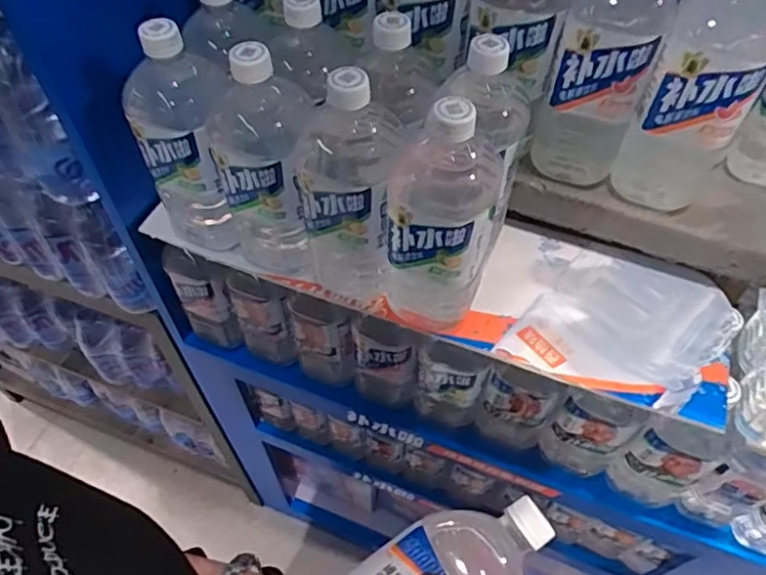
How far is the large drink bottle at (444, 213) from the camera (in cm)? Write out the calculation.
Edges: (462, 98), (416, 327)
Physical size ≈ 19.4 cm
Size in the image = √((462 - 416)² + (327 - 98)²) = 234 px
Focal length ≈ 590 px
Depth = focal length × physical size / size in the image = 590 × 19.4 / 234 = 48.9 cm
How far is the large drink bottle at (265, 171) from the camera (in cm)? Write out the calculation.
Edges: (260, 42), (257, 267)
Physical size ≈ 19.8 cm
Size in the image = √((260 - 257)² + (267 - 42)²) = 225 px
Depth = focal length × physical size / size in the image = 590 × 19.8 / 225 = 51.9 cm
